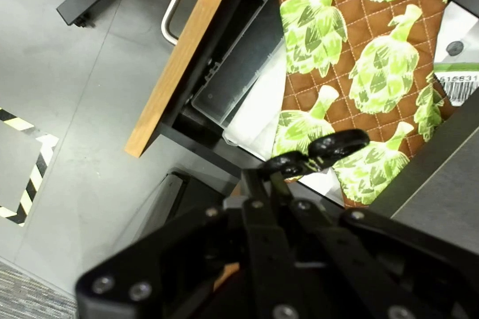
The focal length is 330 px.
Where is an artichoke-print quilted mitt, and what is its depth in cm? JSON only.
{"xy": [347, 92], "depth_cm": 32.6}
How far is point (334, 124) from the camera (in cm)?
33.8
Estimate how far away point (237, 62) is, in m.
0.372
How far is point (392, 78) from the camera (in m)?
0.319
